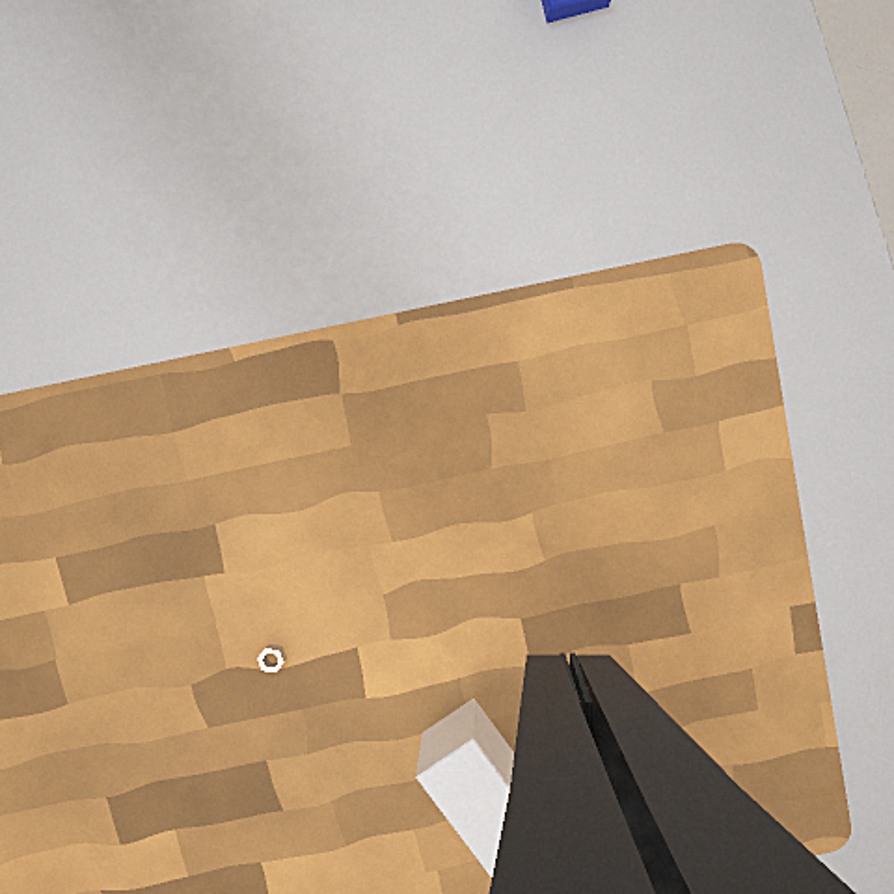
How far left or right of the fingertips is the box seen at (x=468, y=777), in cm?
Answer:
2.5 to the left
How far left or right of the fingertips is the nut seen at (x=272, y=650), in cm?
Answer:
13.3 to the left
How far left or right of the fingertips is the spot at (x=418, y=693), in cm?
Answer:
5.4 to the left
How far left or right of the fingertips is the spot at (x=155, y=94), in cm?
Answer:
18.7 to the left
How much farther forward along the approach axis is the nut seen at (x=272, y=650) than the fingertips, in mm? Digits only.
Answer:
233
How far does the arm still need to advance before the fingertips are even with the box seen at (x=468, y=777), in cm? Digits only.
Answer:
19.7
